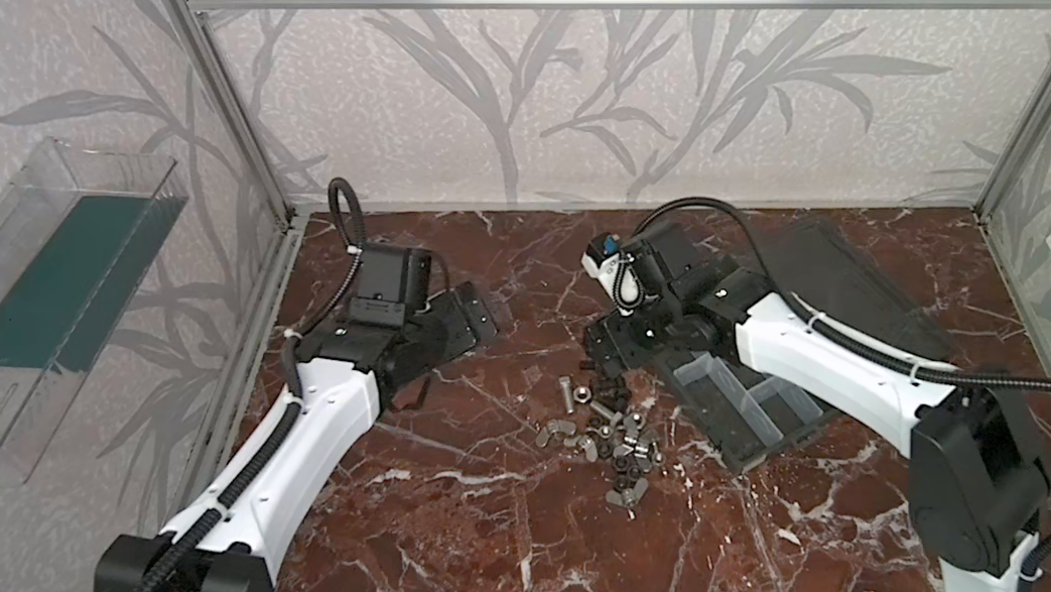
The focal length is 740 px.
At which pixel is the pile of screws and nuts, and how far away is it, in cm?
(605, 428), 96.9 cm
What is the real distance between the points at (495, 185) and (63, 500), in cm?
72.1
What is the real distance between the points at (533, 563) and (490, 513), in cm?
8.2
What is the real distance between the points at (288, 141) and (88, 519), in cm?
59.6
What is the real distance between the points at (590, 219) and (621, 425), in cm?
39.0
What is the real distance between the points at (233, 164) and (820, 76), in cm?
90.2
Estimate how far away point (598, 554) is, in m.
0.879
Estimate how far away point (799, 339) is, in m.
0.607
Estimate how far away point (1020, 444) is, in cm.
52.8
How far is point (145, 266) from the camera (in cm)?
74.2
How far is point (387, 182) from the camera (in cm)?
125.0
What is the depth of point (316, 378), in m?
0.567
